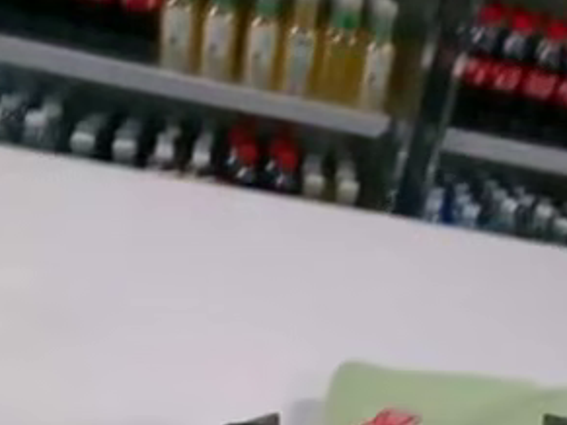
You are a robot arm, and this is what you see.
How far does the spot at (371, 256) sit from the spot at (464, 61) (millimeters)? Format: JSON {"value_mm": 767}
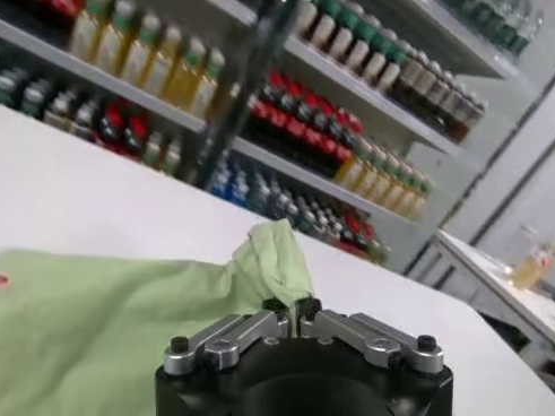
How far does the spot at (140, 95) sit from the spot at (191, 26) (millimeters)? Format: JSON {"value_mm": 416}
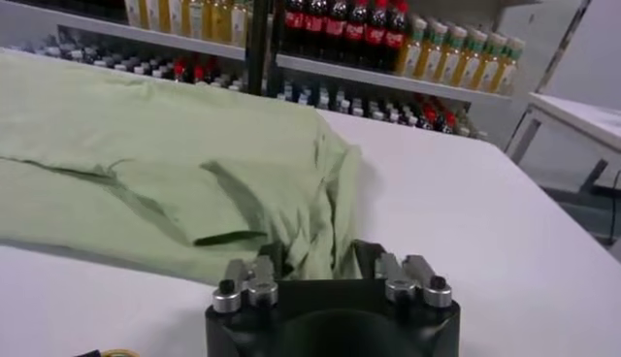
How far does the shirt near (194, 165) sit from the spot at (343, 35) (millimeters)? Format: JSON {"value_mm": 984}
